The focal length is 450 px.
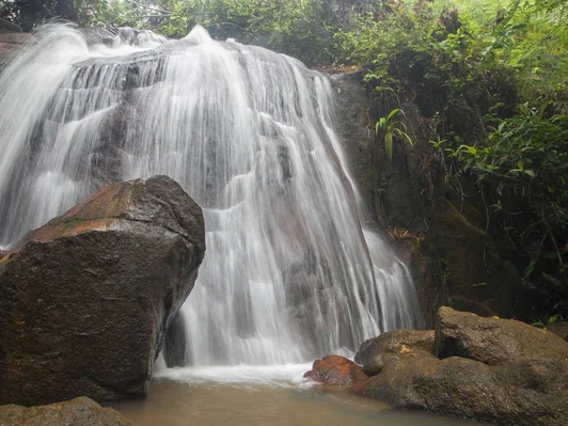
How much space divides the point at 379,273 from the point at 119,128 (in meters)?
4.85

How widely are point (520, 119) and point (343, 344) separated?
16.0 ft

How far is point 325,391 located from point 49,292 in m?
2.55

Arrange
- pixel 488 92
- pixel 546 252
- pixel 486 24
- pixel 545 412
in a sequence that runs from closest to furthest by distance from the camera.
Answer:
pixel 545 412, pixel 546 252, pixel 488 92, pixel 486 24

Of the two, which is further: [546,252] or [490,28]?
[490,28]

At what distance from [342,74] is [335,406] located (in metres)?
8.69

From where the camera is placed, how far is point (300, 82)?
9.77 m

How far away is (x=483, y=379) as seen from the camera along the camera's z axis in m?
3.52

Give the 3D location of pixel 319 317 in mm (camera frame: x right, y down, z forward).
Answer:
(486, 1422, 6181)

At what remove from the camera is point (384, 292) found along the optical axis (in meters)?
7.10

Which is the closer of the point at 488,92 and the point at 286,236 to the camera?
the point at 286,236

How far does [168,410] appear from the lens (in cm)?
341

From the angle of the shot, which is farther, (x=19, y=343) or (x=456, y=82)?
(x=456, y=82)

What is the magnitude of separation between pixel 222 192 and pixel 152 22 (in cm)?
1156

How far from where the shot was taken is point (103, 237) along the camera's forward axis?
3.62m

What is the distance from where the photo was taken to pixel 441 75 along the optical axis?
10.0m

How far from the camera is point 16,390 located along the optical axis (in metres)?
3.29

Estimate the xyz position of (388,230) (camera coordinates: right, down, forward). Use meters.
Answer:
(1.92, 0.32, 8.40)

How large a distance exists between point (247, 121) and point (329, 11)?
673 cm

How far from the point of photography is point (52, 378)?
3381 millimetres

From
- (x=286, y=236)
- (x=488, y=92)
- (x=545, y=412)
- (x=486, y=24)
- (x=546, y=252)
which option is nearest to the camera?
(x=545, y=412)

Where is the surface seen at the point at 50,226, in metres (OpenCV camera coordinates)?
(-2.13, 0.13, 4.14)

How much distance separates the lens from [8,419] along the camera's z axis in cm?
239
